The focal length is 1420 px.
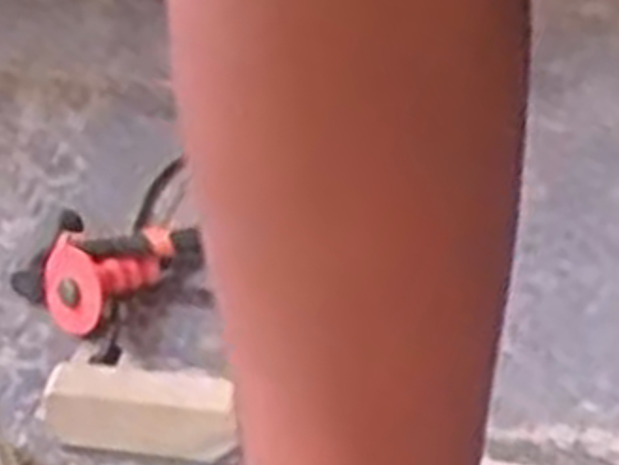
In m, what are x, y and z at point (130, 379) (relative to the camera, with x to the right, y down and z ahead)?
(-0.149, 0.123, 1.177)

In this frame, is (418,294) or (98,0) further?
(98,0)

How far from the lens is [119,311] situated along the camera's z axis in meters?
1.273

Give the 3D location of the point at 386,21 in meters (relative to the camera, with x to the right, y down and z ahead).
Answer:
(0.017, -0.048, 0.324)

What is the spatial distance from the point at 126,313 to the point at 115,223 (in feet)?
0.523

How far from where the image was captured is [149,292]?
1294 mm

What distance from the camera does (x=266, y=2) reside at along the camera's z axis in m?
0.317

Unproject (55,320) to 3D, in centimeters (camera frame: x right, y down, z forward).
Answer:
(-22.8, 8.0, 126.4)

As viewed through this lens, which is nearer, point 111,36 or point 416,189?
point 416,189

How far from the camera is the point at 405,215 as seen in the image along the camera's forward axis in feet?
1.122

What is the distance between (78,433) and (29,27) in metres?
0.766

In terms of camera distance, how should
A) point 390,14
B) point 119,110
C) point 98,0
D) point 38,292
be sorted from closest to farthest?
1. point 390,14
2. point 38,292
3. point 119,110
4. point 98,0

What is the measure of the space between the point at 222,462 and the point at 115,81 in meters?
0.631

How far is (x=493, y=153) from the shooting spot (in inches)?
14.03

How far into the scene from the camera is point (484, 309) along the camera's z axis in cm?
37.1

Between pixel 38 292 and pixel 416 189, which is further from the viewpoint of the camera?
pixel 38 292

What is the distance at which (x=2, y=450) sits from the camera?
111.2 cm

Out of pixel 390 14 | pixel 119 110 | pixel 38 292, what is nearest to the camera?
pixel 390 14

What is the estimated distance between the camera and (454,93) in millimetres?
340

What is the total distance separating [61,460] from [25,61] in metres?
0.686

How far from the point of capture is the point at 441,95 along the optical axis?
33.7 centimetres

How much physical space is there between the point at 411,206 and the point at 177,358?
3.010ft

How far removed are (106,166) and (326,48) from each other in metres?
1.159
